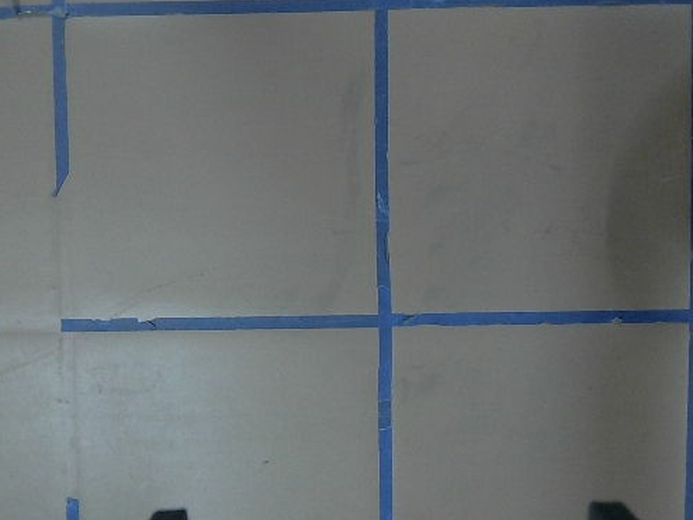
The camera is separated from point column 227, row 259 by 49.5cm.
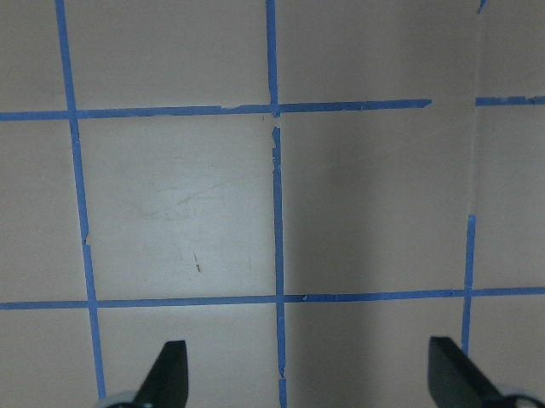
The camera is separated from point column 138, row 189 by 48.0cm.
